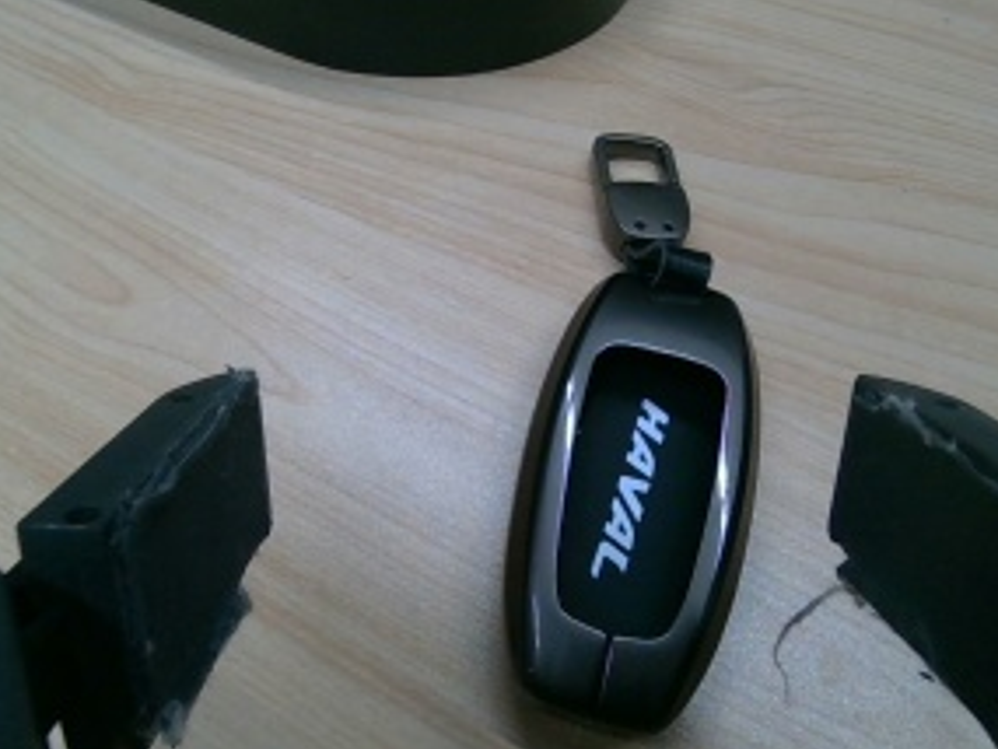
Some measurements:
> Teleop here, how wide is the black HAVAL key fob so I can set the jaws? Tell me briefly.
The real-world width of the black HAVAL key fob is close to 1.6 inches.
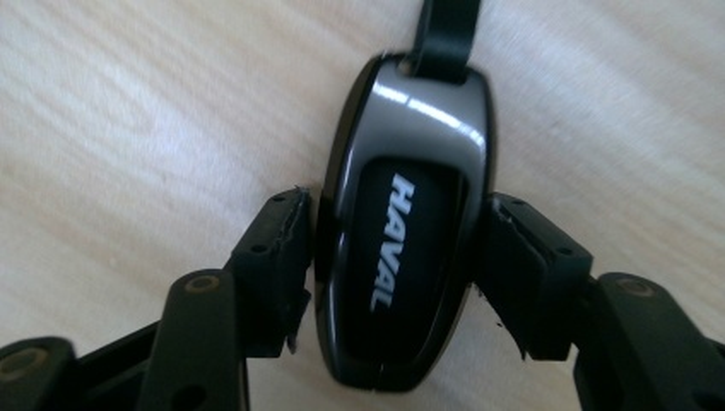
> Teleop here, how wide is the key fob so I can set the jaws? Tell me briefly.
The real-world width of the key fob is close to 1.4 inches.
